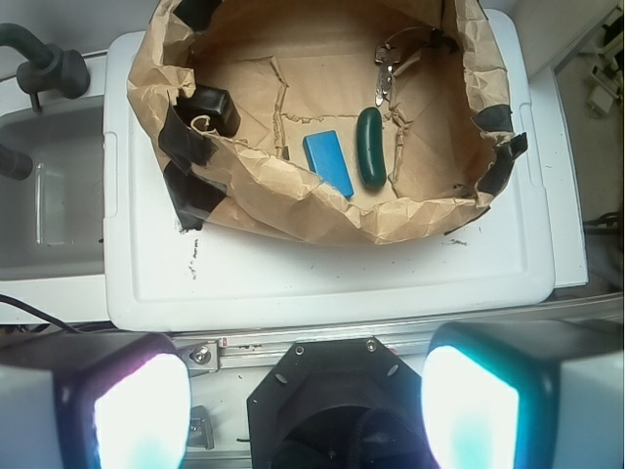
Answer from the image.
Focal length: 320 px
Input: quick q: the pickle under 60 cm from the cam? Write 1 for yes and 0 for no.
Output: 1
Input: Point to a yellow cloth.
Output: This photo doesn't show any yellow cloth.
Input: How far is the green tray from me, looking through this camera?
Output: I don't see a green tray.
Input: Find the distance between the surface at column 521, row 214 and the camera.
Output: 29.6 cm
